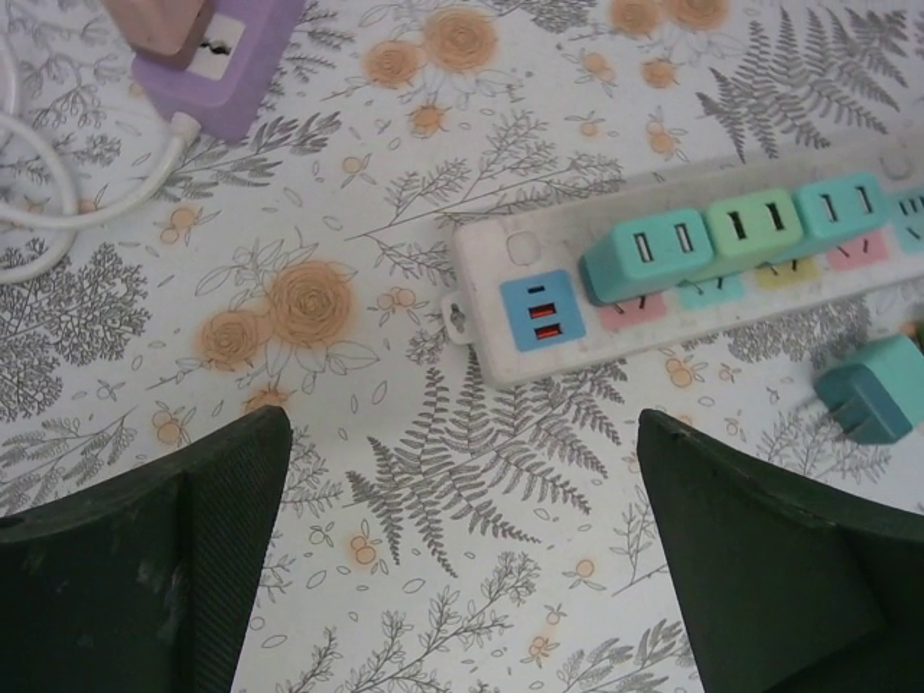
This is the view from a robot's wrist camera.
Rotating the picture 90 degrees counterclockwise, which would sit farther left, the teal plug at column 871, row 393 or the socket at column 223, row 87? Answer: The socket.
To touch the teal plug and then the socket, should the gripper travel to the right or left? Answer: Left.
Imagine arms parked at each side of the frame. Which arm, right or left, would need to stretch more to reach the socket? Answer: Right.
Would an arrow drawn from the gripper pointing toward the teal plug aim to the right or left? Answer: Right.
